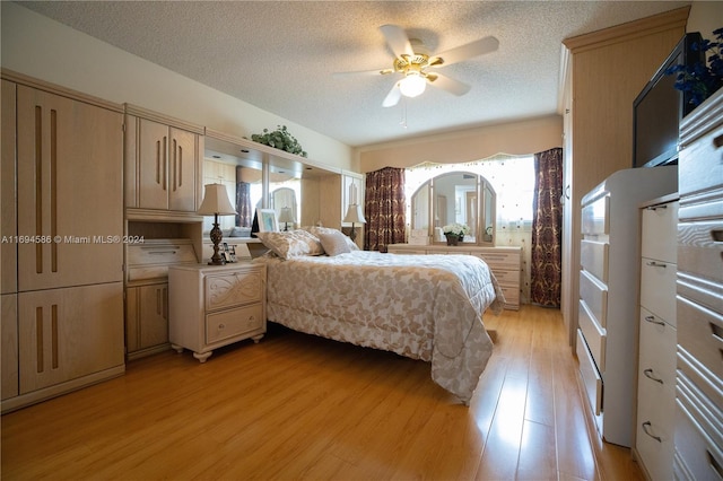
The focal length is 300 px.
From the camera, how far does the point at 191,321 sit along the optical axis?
2.31 m

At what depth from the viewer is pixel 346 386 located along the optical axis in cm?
194

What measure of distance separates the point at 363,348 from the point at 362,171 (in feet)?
11.8

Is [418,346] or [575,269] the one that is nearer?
[418,346]

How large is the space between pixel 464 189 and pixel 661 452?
12.8 ft

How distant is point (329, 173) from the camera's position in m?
4.47

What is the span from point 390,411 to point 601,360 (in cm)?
105

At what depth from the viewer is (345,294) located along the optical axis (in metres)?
2.28

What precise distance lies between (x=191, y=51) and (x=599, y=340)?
352 cm

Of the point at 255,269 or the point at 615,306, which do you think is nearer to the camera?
the point at 615,306

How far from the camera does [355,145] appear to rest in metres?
5.41

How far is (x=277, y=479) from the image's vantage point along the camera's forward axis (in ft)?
3.89

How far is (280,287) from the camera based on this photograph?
2.67 metres

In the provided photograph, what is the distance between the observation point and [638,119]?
1781 millimetres

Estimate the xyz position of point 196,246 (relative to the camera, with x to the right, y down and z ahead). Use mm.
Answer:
(-1522, 57, 2781)

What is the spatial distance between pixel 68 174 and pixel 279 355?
1.84 meters

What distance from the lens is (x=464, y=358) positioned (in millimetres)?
1765

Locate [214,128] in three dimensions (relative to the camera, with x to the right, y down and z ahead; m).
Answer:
(-1.60, -1.22, 3.29)

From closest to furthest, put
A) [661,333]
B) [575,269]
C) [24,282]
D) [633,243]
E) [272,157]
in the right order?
[661,333]
[633,243]
[24,282]
[575,269]
[272,157]

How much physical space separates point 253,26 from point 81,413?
2.73 m

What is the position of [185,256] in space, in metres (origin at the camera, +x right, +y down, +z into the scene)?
(-1.59, 0.15, 2.73)

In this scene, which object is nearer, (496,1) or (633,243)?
(633,243)

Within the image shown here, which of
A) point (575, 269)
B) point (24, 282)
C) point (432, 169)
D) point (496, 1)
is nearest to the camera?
point (24, 282)
